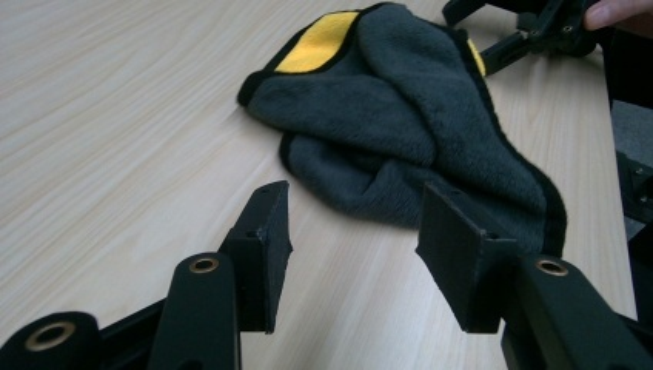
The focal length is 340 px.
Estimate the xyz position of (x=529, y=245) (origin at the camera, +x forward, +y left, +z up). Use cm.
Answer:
(18.1, -11.0, -3.3)

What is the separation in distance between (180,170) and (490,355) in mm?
195

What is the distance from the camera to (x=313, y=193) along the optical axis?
20.3 centimetres

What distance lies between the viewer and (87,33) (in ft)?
0.892

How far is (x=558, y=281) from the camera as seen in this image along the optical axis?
63 mm

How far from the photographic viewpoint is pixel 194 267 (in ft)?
0.227

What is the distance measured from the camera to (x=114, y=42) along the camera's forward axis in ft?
0.881

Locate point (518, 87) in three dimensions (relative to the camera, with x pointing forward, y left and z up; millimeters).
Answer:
(298, -172, 88)

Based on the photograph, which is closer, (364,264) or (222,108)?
(364,264)

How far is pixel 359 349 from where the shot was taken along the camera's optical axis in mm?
155

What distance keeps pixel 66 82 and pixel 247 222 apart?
0.242 m

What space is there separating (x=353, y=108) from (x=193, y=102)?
116mm

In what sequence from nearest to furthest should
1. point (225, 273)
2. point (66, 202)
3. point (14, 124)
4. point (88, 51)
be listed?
point (225, 273)
point (66, 202)
point (14, 124)
point (88, 51)

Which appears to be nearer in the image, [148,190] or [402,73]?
[148,190]

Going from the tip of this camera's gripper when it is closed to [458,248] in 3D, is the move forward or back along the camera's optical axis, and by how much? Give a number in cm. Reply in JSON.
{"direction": "back", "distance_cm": 3.2}

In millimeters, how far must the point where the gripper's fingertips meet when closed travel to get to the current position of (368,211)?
74

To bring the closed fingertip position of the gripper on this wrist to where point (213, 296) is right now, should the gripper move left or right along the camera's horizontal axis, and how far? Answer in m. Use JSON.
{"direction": "left", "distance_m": 0.030}

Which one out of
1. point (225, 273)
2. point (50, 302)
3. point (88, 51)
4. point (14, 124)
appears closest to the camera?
point (225, 273)

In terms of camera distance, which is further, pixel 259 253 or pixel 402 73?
pixel 402 73

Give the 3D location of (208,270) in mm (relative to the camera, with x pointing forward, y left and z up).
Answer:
(68, 24, -17)

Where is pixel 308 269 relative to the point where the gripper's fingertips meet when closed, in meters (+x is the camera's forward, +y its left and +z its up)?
(0.062, 0.019, -0.036)

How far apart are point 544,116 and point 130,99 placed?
1.059ft

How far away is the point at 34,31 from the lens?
26.6cm

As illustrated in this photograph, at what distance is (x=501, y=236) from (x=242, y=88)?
19.0 centimetres

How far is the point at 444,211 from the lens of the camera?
88 millimetres

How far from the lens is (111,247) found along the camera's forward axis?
169 mm

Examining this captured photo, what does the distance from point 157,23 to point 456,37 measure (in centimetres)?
25.0
